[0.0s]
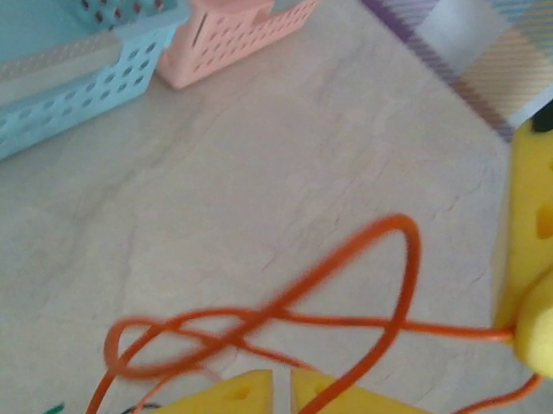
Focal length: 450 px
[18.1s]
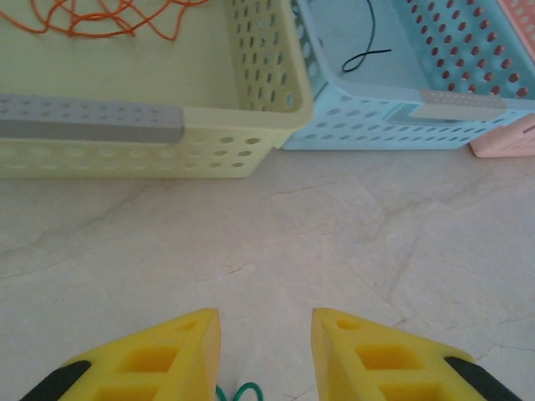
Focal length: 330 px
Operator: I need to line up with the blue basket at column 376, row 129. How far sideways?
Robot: 8.2 cm to the right
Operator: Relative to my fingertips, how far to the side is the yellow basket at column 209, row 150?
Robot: 3.0 cm to the left
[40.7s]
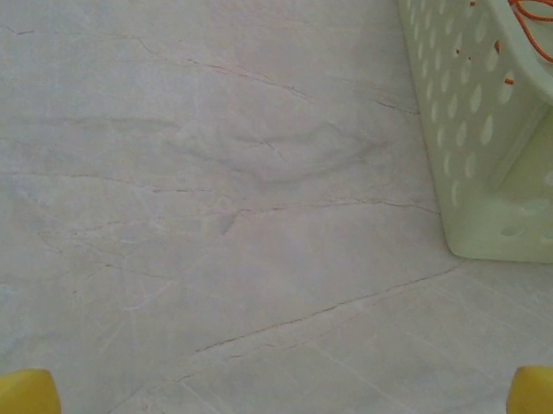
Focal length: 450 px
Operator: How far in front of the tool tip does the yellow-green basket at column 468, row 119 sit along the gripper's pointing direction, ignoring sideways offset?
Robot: 8.0 cm
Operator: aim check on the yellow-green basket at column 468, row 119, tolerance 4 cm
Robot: No
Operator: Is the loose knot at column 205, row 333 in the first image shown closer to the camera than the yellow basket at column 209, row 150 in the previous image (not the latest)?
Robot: No
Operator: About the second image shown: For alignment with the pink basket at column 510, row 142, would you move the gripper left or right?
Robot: Right
